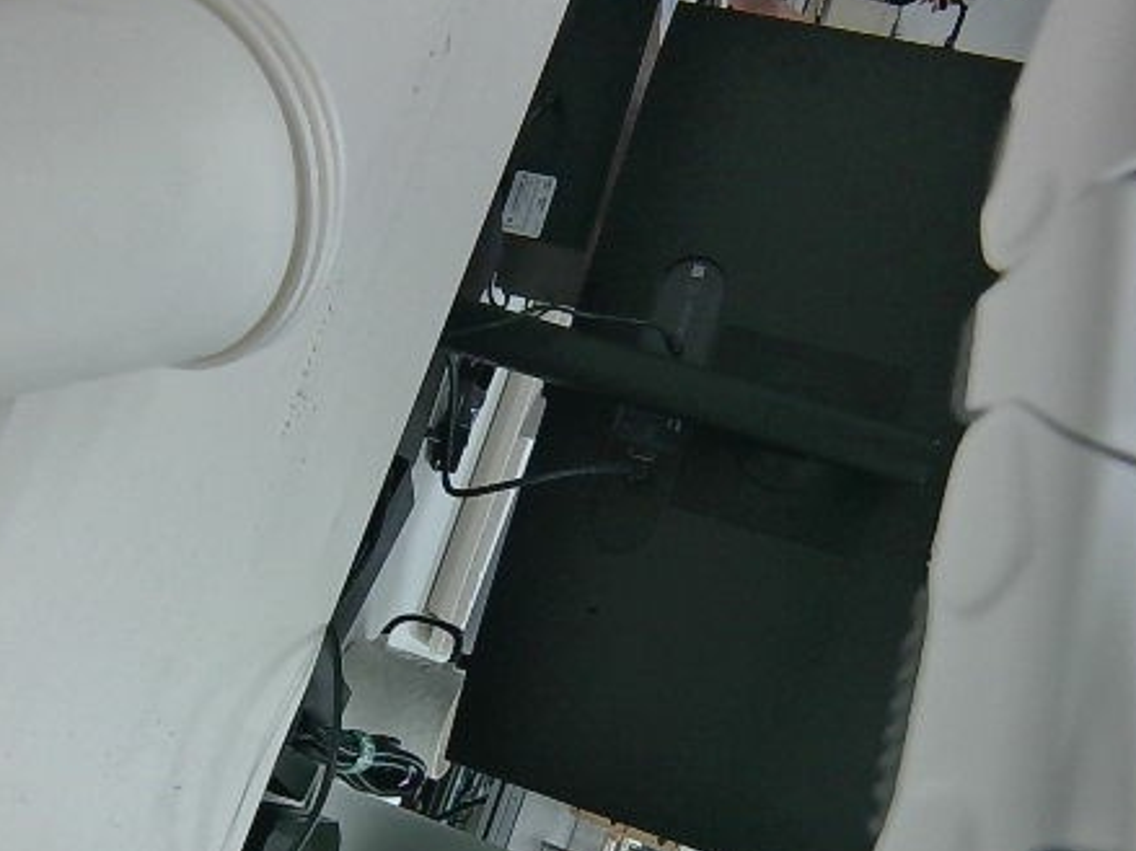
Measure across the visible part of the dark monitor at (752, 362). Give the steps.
True size ≈ 52.8 cm
Opposite edges: (653, 831), (823, 29)
Size in pixels = sqrt((823 - 653)^2 + (831 - 29)^2) = 820 px
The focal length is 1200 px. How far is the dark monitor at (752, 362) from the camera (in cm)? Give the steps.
Distance from the camera = focal length * true size / size in pixels = 1200 * 52.8 / 820 = 77.3 cm
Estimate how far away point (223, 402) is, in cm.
39.8
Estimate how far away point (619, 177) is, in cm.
79.4
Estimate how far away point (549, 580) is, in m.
0.790
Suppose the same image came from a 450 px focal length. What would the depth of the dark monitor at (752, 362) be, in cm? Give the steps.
Distance from the camera = focal length * true size / size in pixels = 450 * 52.8 / 820 = 29.0 cm
